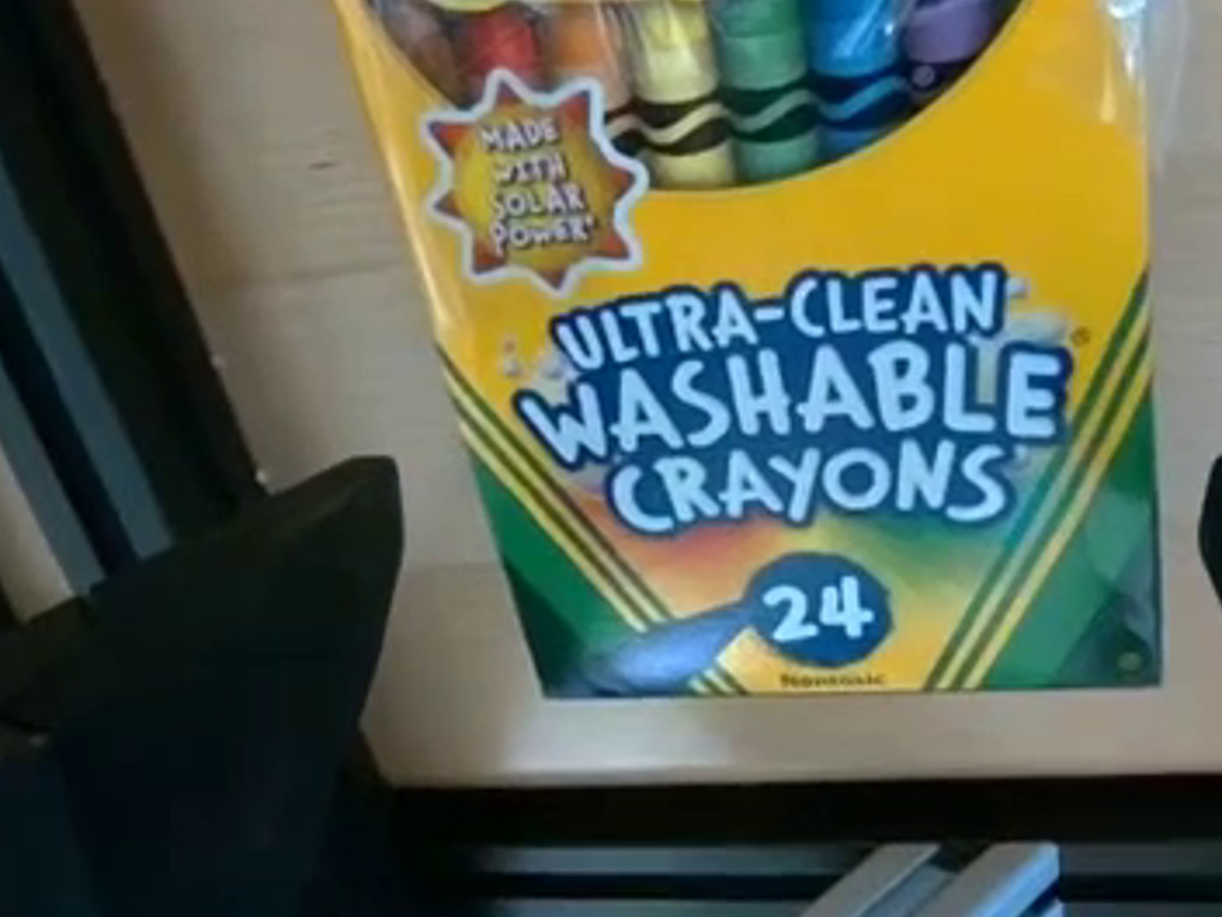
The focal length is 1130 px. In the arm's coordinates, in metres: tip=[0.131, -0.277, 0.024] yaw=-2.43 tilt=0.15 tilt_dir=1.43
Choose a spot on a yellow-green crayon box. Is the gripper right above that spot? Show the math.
Yellow-green crayon box: pixel (758, 102)
Spot straight below the gripper: (785, 480)
Offset right in the image ≈ -0.005 m
Offset up in the image ≈ 0.039 m
Image right, in the arm's axes = (cos(yaw), sin(yaw)) = (cos(-2.43), sin(-2.43)) = (-0.757, -0.653)
Image up, in the arm's axes = (-sin(yaw), cos(yaw)) = (0.653, -0.757)
Move = offset right × image right + offset up × image up = -0.005 × (-0.757, -0.653) + 0.039 × (0.653, -0.757) = (0.029, -0.026) m
Target = tip + move = (0.131, -0.277) + (0.029, -0.026) = (0.160, -0.303) m
Length of the move = √(0.029² + (-0.026)²) = 0.039 m
Lined up (within 0.02 m)? 0.039 ≥ 0.02, so no
